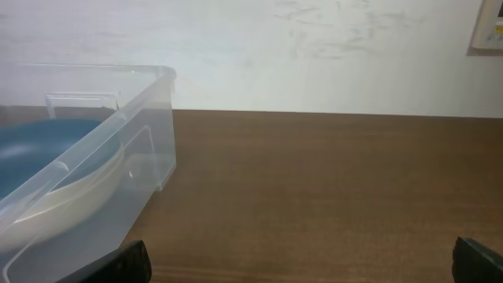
Operator: Is the container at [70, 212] to the gripper's left or to its right?
Robot: left
Operator: How far past the fingertips, in the pointing direction, is the container? Answer in centimetres. Leave out the unit.
Robot: 11.0
